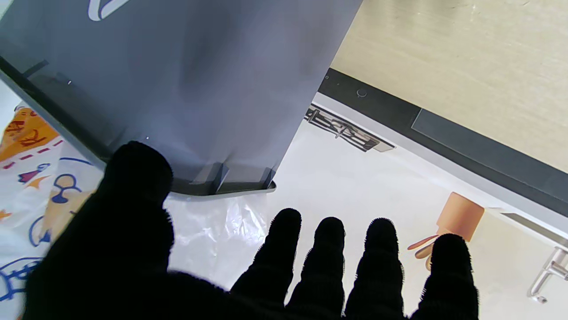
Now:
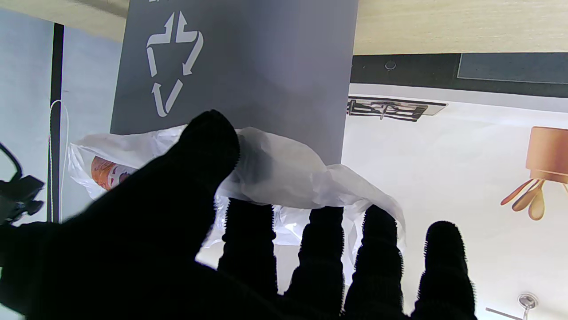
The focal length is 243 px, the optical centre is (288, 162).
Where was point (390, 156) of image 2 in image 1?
[332, 175]
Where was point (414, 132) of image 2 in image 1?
[359, 161]
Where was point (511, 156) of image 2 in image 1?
[428, 209]
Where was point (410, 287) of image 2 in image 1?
hidden
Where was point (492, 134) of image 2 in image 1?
[420, 186]
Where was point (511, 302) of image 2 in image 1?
out of view
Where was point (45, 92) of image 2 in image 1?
out of view
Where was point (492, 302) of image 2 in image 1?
out of view
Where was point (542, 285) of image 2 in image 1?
out of view
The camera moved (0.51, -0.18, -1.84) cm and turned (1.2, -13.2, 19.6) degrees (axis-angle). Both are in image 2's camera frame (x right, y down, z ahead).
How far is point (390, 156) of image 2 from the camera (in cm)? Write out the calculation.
Same point in image 1: (332, 175)
Lens distortion: small
Without the rotation = (332, 175) rotated by (-1.2, 13.2, -19.6) degrees = (395, 155)
Shift in x = 395 - 390 = 5 px, too small to triangulate
Estimated depth ≈ 54.0 cm
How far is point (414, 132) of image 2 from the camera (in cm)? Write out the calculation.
Same point in image 1: (359, 161)
Lens distortion: small
Without the rotation = (359, 161) rotated by (-1.2, 13.2, -19.6) degrees = (420, 130)
Shift in x = 420 - 414 = 6 px, too small to triangulate
Estimated depth ≈ 52.5 cm
